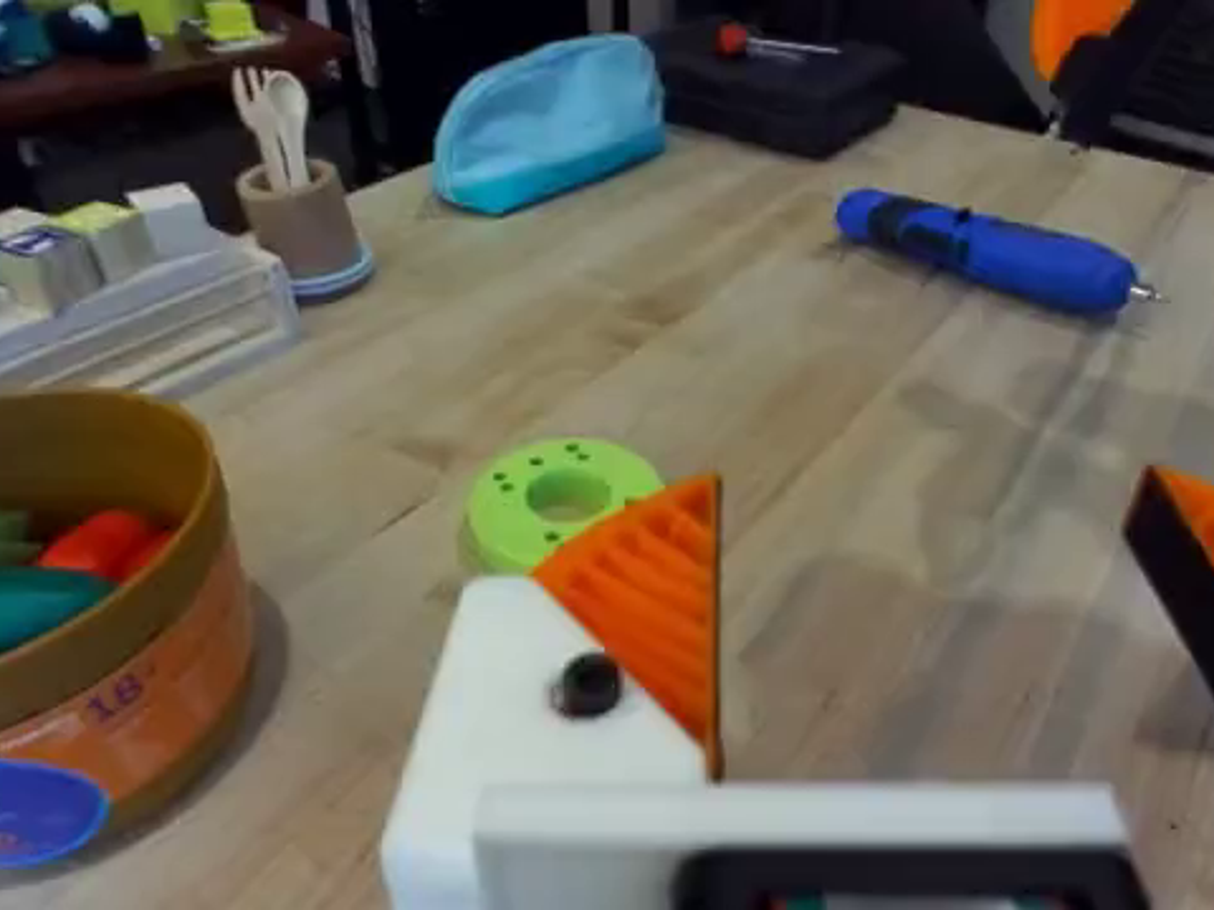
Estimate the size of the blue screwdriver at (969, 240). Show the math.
Physical size: about 21.9 cm
Endpoints: (844, 199), (1148, 300)
Apparent size = sqrt((1148 - 844)^2 + (300 - 199)^2) = 320 px
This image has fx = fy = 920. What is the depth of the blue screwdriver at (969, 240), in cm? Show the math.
Depth = focal length * physical size / apparent size = 920 * 21.9 / 320 = 63.0 cm
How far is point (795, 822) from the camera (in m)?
0.098
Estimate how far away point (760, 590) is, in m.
0.396
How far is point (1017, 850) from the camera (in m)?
0.095
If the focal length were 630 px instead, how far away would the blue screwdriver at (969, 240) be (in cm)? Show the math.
Depth = focal length * physical size / apparent size = 630 * 21.9 / 320 = 43.1 cm
